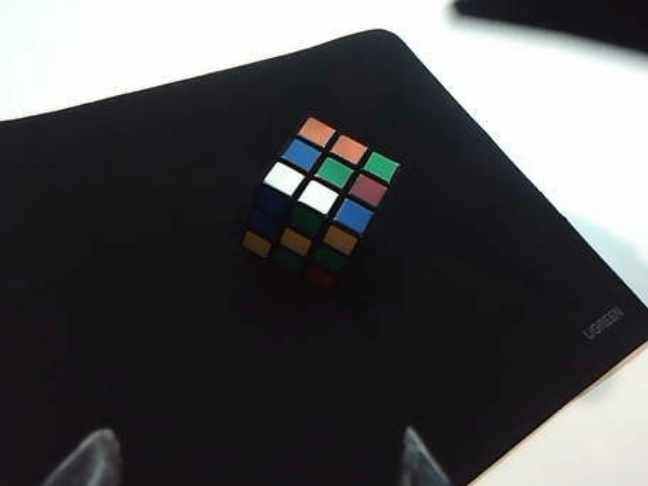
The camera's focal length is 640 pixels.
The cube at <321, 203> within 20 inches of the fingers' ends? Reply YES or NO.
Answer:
YES
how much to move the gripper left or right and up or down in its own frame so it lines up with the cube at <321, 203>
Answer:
right 0.3 inches, down 2.9 inches
